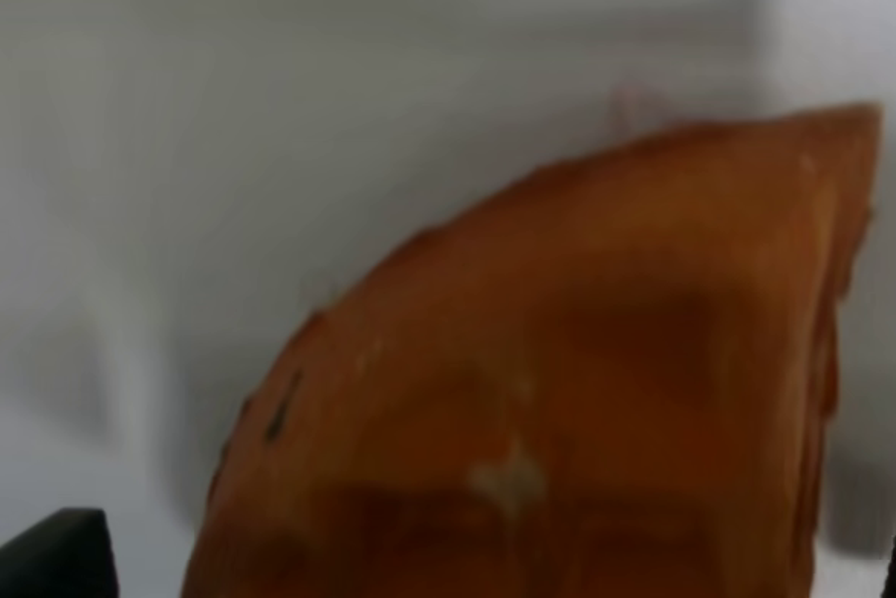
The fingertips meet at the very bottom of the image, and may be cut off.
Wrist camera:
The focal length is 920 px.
To bring the jaws onto the waffle located at (566, 493) vertically in the wrist view, the gripper should travel 24 millimeters up.
The left-right offset of the waffle located at (566, 493) with respect to the end effector is 4 millimeters to the right.
